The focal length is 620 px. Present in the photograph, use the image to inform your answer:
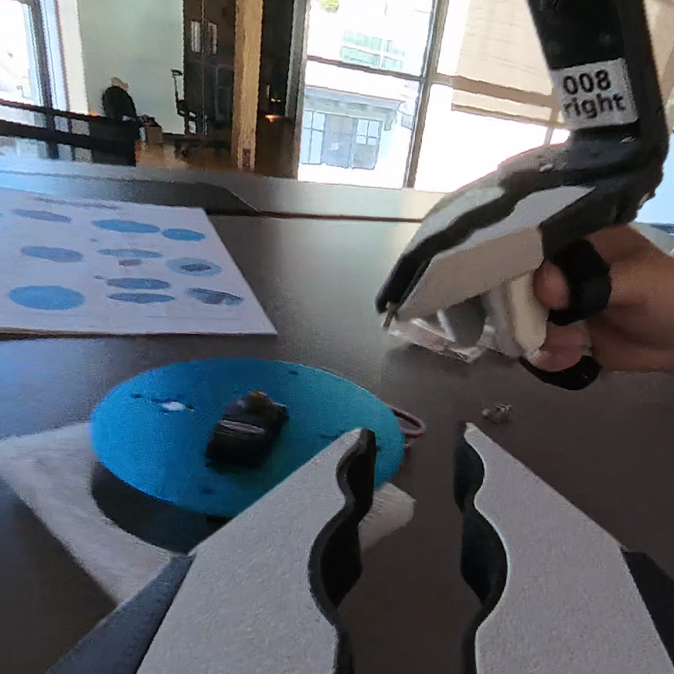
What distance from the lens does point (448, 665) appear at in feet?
0.614

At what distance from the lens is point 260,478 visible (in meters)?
0.223

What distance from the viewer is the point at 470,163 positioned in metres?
4.819

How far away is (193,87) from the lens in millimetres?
3151

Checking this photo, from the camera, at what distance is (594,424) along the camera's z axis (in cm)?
36.6

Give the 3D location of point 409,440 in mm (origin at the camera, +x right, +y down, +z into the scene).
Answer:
(39, 55, 315)

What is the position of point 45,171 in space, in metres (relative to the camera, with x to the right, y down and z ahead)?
(-0.274, -0.144, 0.709)

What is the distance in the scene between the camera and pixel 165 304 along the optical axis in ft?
1.449

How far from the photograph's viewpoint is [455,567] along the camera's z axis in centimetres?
23.3

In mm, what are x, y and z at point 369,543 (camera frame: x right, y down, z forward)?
(14, 83, 235)

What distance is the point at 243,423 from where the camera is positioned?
0.790ft

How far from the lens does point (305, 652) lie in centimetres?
7.3
